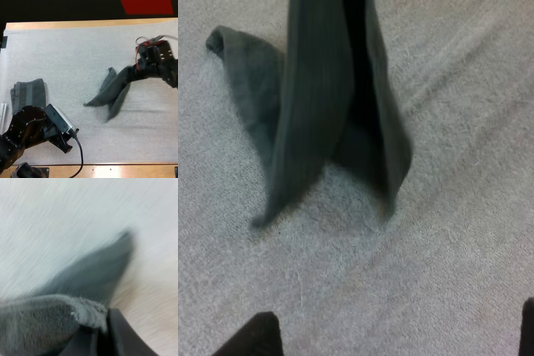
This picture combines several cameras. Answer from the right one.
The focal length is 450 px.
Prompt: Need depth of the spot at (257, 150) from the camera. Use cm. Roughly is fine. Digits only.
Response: 41

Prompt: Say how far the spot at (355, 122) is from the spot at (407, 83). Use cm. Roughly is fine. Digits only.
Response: 7

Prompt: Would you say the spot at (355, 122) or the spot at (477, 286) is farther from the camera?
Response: spot at (355, 122)

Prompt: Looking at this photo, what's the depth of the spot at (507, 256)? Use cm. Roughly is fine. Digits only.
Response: 37

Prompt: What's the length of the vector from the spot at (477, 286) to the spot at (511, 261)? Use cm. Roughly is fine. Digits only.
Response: 4

